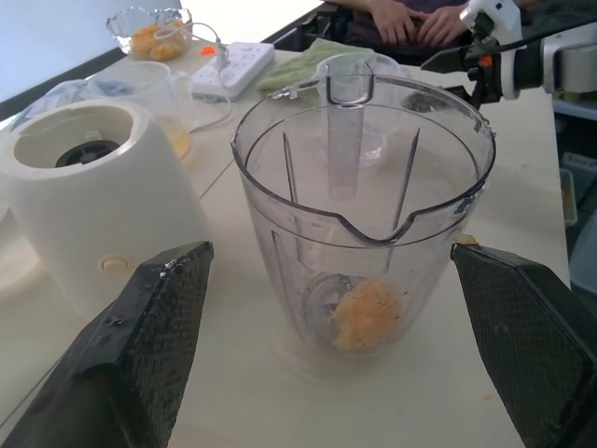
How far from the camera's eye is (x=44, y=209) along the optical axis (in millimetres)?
236

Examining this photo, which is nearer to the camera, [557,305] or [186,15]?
[557,305]

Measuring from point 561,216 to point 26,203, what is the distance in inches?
18.98

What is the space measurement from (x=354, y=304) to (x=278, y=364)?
0.105 metres

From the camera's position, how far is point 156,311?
0.063 meters

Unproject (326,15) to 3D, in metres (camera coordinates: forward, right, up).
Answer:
(1.115, 0.097, 0.639)

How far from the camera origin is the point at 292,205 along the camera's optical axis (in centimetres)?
14.7

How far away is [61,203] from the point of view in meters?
0.234

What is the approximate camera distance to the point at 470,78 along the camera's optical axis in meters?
0.388

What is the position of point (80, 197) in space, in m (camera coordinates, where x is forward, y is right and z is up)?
(0.234, -0.137, 0.017)

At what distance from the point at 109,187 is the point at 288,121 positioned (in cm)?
12.3

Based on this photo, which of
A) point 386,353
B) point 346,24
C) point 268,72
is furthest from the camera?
point 346,24

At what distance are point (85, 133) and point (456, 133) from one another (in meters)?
0.265

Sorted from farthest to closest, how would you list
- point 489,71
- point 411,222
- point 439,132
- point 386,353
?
point 489,71 > point 386,353 > point 439,132 > point 411,222

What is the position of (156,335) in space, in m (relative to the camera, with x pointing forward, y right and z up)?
(0.062, -0.023, -0.019)

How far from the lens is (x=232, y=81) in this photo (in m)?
0.577

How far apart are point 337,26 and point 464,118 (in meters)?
1.080

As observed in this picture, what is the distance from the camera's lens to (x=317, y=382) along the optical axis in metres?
0.272

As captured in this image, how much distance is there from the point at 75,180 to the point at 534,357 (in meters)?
0.248

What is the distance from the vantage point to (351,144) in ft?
0.831

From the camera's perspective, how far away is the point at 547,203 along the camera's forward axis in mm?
401

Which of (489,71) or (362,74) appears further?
(489,71)

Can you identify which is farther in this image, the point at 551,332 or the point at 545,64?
the point at 545,64
